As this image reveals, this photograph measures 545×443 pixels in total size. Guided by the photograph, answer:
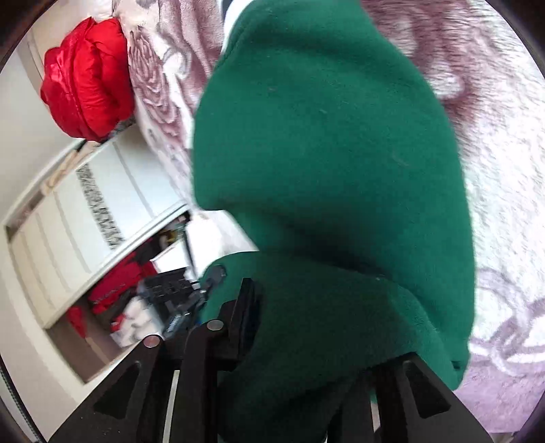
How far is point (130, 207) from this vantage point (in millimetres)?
1228

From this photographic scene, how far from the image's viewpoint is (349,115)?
0.073m

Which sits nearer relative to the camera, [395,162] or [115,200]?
[395,162]

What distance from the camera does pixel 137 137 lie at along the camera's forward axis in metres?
1.291

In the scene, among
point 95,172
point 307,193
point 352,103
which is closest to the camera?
point 352,103

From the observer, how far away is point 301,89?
0.251 feet

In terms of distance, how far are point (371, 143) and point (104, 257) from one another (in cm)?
161.5

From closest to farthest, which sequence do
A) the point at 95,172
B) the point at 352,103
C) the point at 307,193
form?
the point at 352,103 < the point at 307,193 < the point at 95,172

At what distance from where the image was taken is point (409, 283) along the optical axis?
9.8 cm

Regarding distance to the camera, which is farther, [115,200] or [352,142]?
[115,200]

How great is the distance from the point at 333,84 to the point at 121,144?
179.4 centimetres

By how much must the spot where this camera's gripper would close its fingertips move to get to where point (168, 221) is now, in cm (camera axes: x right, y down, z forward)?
(-69.3, -10.3, 117.3)

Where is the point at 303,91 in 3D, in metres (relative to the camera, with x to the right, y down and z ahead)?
(0.014, -0.062, 0.077)

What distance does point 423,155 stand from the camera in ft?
0.213

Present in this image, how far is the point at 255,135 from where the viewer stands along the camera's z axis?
10.2 centimetres

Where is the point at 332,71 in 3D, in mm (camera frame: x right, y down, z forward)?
(25, -66, 65)

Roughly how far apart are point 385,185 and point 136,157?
5.534 ft

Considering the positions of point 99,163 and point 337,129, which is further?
point 99,163

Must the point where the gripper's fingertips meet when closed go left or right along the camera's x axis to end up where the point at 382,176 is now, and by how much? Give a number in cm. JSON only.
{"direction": "right", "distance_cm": 4.7}

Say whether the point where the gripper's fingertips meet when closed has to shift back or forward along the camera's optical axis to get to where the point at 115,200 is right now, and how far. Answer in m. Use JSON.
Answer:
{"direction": "forward", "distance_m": 1.066}

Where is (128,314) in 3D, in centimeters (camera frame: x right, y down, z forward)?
(-109.1, 63.5, 124.9)

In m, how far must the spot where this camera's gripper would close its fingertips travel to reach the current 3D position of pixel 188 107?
0.230

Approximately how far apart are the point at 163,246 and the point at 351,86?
5.072 feet

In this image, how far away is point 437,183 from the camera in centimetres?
6.7

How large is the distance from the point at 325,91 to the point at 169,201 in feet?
4.751

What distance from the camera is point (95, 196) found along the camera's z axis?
114.1 cm
